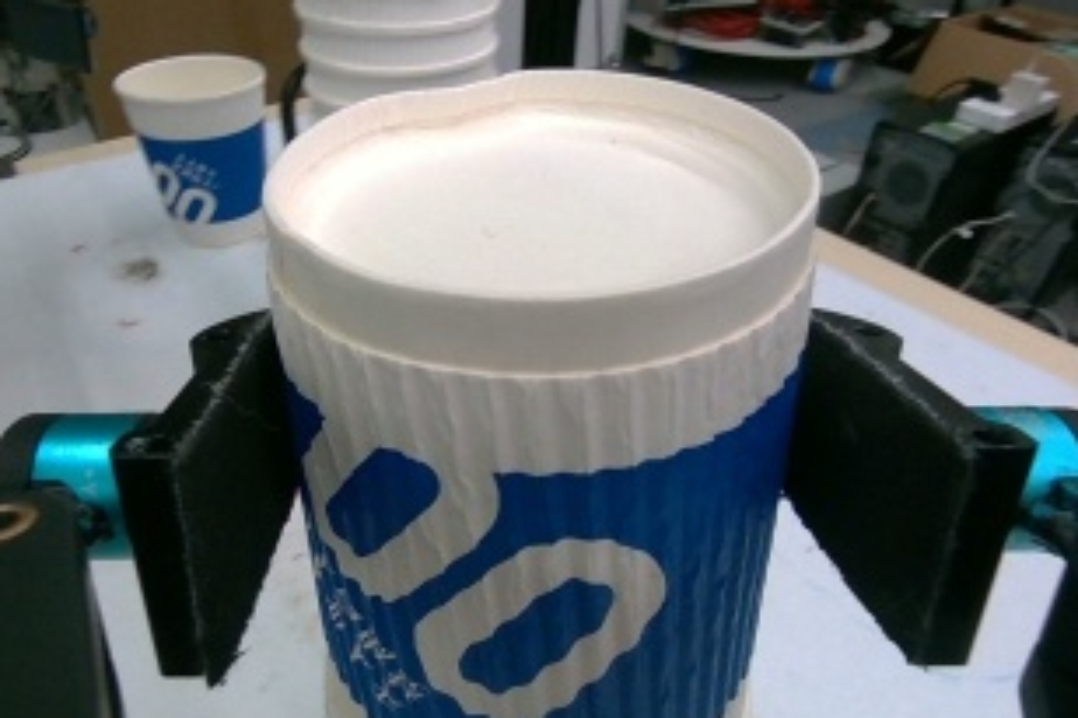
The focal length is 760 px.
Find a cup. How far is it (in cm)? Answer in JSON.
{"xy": [540, 222], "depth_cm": 7.9}
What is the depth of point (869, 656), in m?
0.25
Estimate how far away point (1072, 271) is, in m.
1.52
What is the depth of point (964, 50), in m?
2.14
